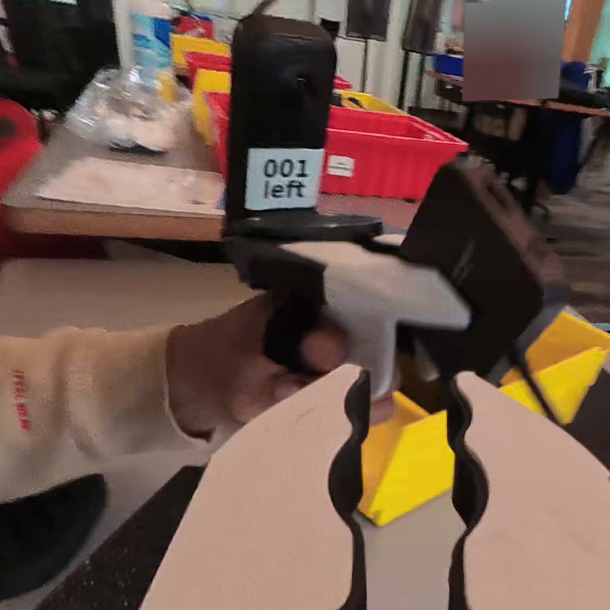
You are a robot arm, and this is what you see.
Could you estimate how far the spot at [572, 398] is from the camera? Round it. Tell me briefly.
0.50 m, roughly.
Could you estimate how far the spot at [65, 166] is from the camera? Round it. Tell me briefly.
1.00 m, roughly.
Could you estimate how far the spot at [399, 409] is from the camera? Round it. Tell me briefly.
0.39 m, roughly.
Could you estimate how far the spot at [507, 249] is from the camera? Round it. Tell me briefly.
0.17 m, roughly.
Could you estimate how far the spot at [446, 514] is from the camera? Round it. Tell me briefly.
0.42 m, roughly.
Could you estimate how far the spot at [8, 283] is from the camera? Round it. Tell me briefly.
0.75 m, roughly.
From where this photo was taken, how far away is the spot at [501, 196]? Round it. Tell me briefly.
Maybe 0.18 m.
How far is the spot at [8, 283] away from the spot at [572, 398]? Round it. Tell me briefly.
I'd say 0.64 m.
